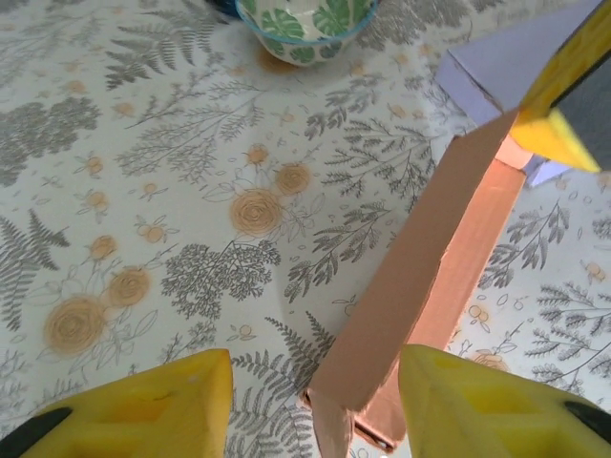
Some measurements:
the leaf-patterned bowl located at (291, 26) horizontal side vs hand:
left
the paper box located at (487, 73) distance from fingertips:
315 mm
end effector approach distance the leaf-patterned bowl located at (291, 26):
351 mm
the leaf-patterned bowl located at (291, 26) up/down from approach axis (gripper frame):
94 mm up
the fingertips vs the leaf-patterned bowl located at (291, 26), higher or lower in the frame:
lower
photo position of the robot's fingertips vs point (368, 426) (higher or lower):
higher
